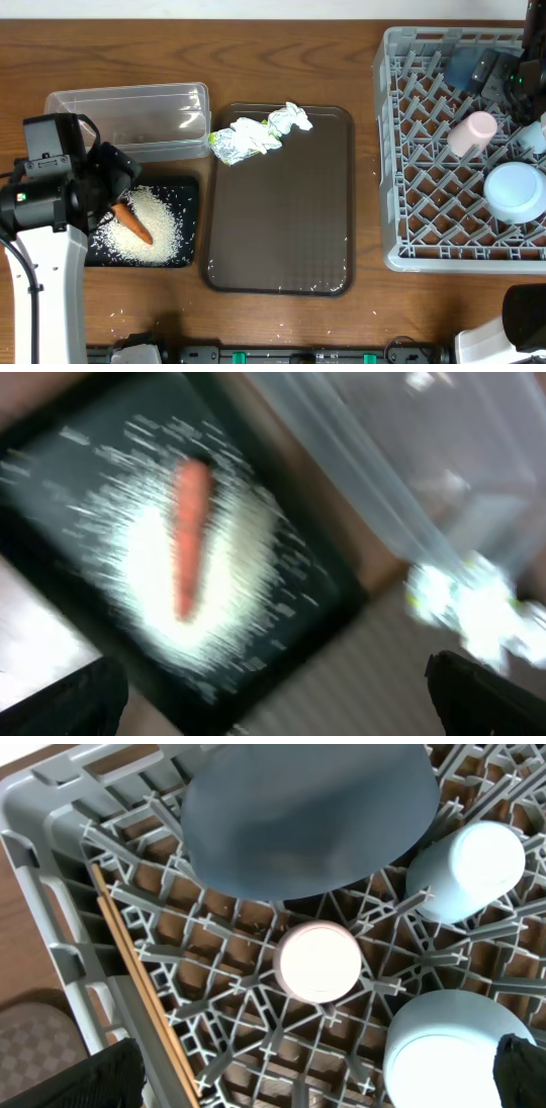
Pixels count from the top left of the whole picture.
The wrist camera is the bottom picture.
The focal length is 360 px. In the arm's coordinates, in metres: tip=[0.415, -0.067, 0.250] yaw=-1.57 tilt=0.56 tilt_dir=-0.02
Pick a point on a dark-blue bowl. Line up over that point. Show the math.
Dark-blue bowl: at (305, 819)
Going straight down, the gripper lands at: (308, 1010)
Gap right in the image ≈ -0.004 m
Gap up in the image ≈ 0.120 m
Image right, in the arm's axes = (cos(yaw), sin(yaw)) = (cos(-1.57), sin(-1.57)) = (0.001, -1.000)
Image up, in the arm's axes = (-sin(yaw), cos(yaw)) = (1.000, 0.001)
Move = gap right * image right + gap up * image up = -0.004 * (0.001, -1.000) + 0.120 * (1.000, 0.001) = (0.120, 0.004) m
New position = tip + move = (0.415, -0.067) + (0.120, 0.004) = (0.535, -0.063) m
Distance to move = sqrt(0.120^2 + 0.004^2) = 0.120 m
Lined up to begin with (within 0.02 m)? 0.120 >= 0.02, so no
